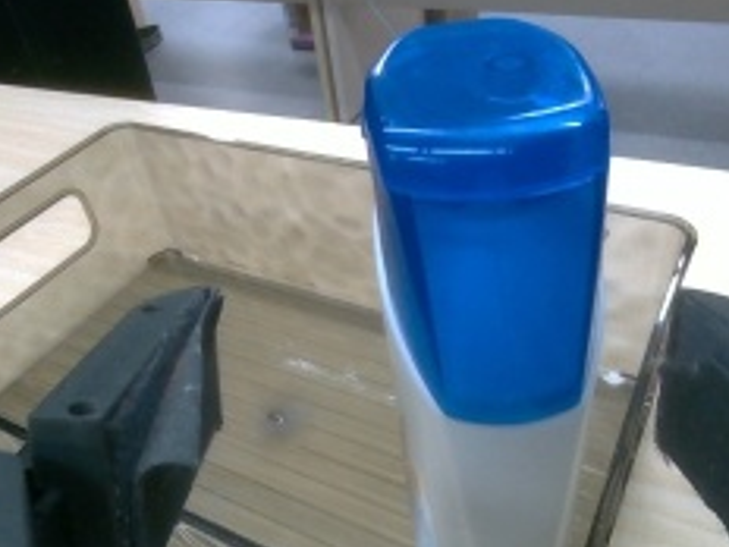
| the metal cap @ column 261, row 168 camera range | metal cap not found |
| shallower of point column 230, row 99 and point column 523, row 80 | point column 523, row 80 |
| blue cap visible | yes |
